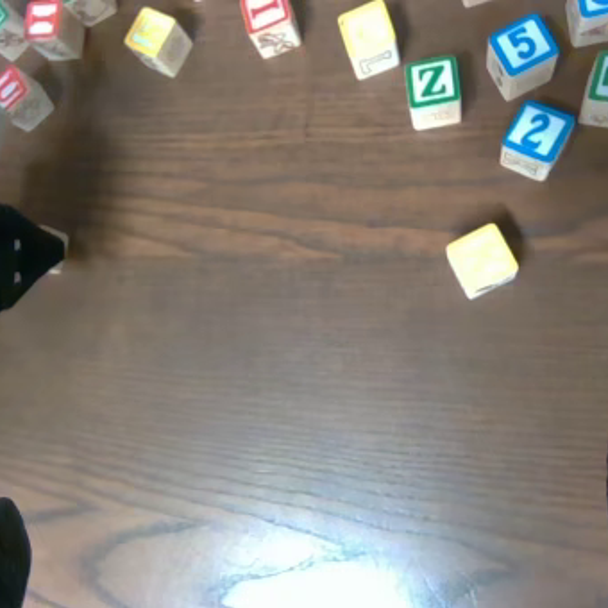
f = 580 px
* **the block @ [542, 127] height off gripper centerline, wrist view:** 0.034 meters up
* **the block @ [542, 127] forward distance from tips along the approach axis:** 0.267 meters
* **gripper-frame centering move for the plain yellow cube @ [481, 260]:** 0.100 meters to the right and 0.034 meters down
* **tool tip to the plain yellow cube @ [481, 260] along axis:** 0.237 meters
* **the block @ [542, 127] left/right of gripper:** Right
